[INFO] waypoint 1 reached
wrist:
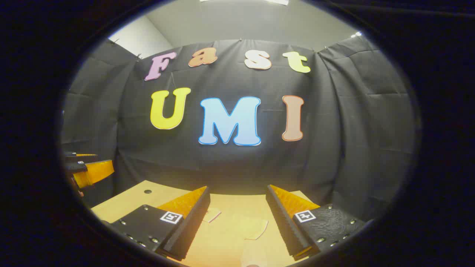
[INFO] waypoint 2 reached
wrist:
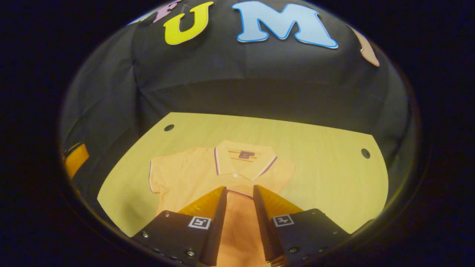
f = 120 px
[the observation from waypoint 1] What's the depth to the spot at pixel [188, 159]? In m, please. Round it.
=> 0.67 m.
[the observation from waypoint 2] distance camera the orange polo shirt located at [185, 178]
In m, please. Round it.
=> 0.28 m.
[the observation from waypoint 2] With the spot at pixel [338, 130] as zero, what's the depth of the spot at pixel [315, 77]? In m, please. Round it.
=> -0.07 m.
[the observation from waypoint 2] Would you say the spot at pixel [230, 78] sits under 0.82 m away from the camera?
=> Yes.
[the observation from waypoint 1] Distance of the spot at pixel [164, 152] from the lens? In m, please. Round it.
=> 0.67 m.
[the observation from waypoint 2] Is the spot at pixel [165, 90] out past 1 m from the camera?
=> No.
